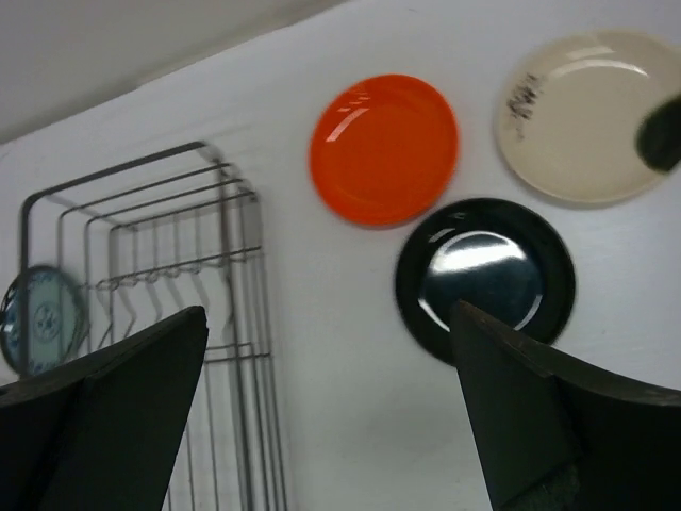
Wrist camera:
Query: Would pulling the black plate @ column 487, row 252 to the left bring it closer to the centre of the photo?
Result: Yes
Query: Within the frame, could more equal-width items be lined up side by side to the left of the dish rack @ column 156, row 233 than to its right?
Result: No
